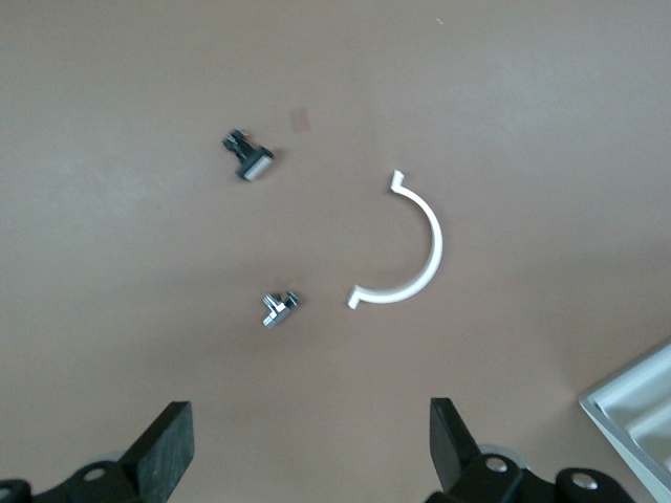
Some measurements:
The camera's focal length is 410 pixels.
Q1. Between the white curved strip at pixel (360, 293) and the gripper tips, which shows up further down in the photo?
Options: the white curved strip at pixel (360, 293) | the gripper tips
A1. the gripper tips

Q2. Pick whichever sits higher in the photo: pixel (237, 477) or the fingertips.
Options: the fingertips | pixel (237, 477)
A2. the fingertips

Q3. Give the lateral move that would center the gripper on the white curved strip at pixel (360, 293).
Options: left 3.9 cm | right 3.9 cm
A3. right 3.9 cm

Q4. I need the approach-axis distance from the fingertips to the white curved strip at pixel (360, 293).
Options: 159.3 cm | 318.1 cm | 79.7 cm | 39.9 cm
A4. 39.9 cm

